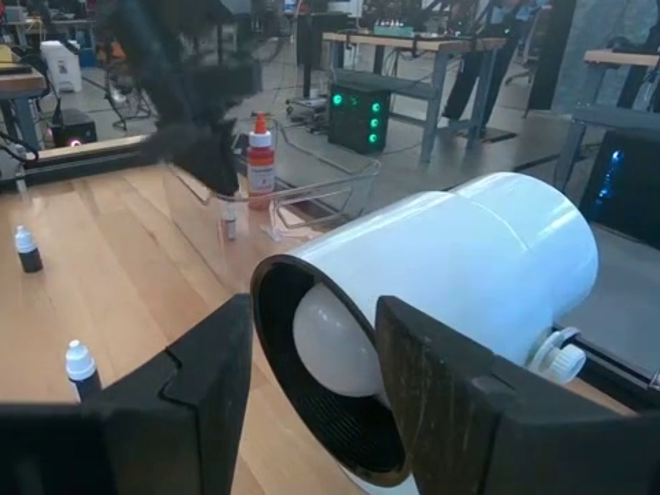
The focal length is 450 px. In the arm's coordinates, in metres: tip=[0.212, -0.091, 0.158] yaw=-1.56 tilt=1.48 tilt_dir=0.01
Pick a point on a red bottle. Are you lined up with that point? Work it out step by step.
Red bottle: pixel (261, 153)
Where the gripper would land if lowered straight down: below the picture
Error right in the picture ≈ -0.022 m
Error up in the picture ≈ 0.423 m
Picture right, in the arm's axes = (cos(yaw), sin(yaw)) = (cos(-1.56), sin(-1.56)) = (0.011, -1.000)
Picture up, in the arm's axes = (-sin(yaw), cos(yaw)) = (1.000, 0.011)
Move = error right × picture right + error up × picture up = -0.022 × (0.011, -1.000) + 0.423 × (1.000, 0.011) = (0.423, 0.027) m
Goal = tip + move = (0.212, -0.091) + (0.423, 0.027) = (0.635, -0.064) m
Length of the move = √(0.423² + 0.027²) = 0.424 m
Lined up (within 0.02 m)? 0.424 ≥ 0.02, so no
